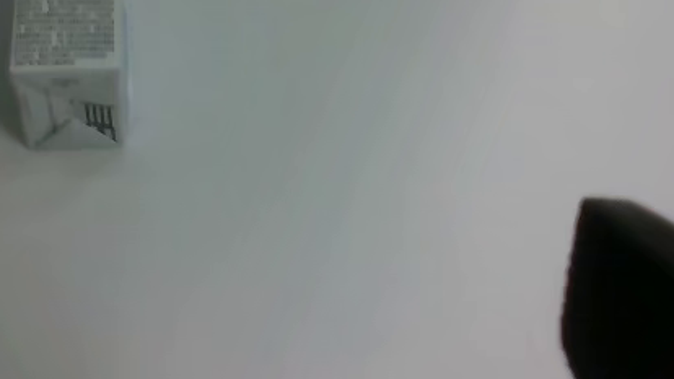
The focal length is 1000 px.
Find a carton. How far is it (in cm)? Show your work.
Pixel: (69, 2)
Edge pixels: (15, 3), (124, 3)
Apparent size = 124 - 15 = 109 px
Physical size ≈ 4.1 cm
Distance from the camera = focal length * physical size / apparent size = 1000 * 4.1 / 109 = 37.6 cm
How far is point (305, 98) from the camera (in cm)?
43.6
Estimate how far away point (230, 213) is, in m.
0.402
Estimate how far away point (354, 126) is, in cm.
42.9
